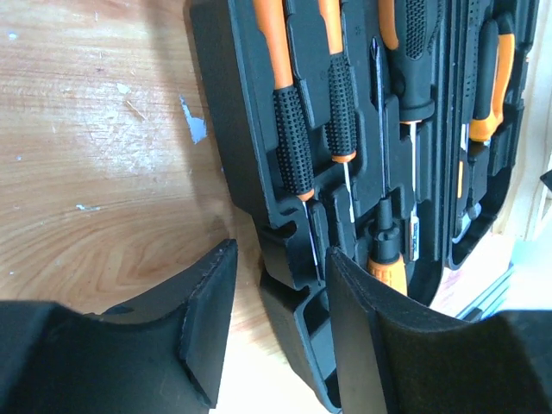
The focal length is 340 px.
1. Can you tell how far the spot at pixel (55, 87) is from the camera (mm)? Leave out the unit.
94
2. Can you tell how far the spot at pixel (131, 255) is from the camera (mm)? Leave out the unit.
121
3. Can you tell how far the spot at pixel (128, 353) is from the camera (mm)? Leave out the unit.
50
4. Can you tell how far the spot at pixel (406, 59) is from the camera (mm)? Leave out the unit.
164
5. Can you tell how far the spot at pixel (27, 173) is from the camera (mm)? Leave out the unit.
94
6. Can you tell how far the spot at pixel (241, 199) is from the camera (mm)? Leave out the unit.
130
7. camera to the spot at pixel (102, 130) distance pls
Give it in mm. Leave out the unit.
105
